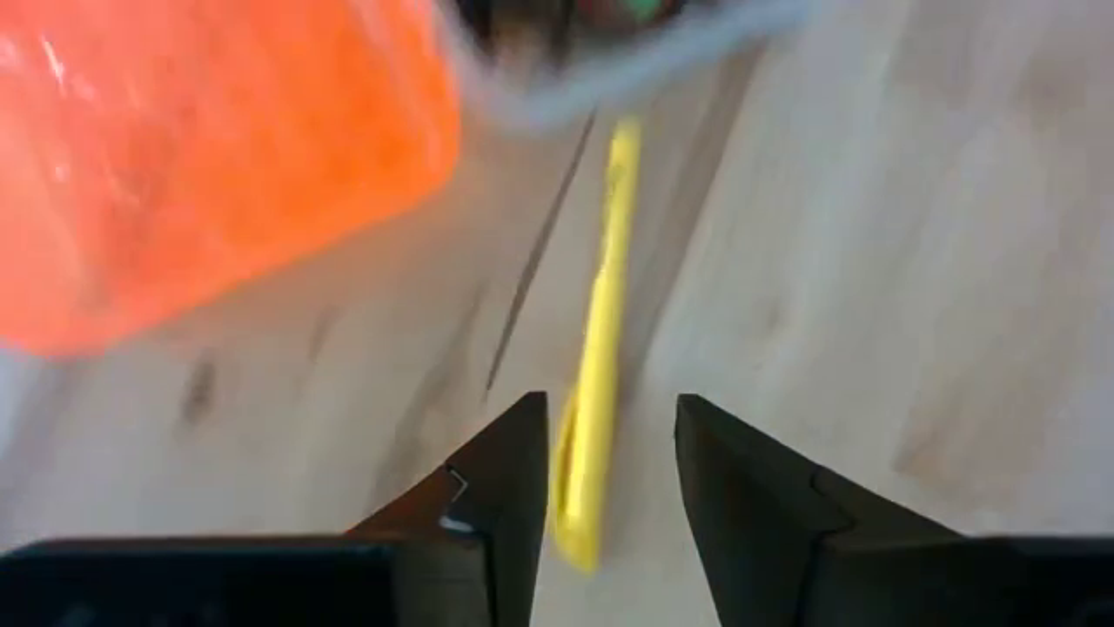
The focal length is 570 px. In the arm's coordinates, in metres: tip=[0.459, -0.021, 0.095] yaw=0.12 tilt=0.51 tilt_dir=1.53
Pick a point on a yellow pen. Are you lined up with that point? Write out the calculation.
Yellow pen: pixel (597, 349)
Where the gripper would land: (573, 412)
Gap right in the image: about 0.008 m
Gap up in the image: about 0.020 m
Image right, in the arm's axes = (cos(yaw), sin(yaw)) = (cos(0.12), sin(0.12)) = (0.993, 0.120)
Image up, in the arm's axes = (-sin(yaw), cos(yaw)) = (-0.120, 0.993)
Move = gap right * image right + gap up * image up = 0.008 * (0.993, 0.120) + 0.020 * (-0.120, 0.993) = (0.006, 0.021) m
New position = tip + move = (0.459, -0.021) + (0.006, 0.021) = (0.465, 0.000) m
Distance to move = sqrt(0.006^2 + 0.021^2) = 0.022 m
Lined up (within 0.02 m)? 0.022 >= 0.02, so no
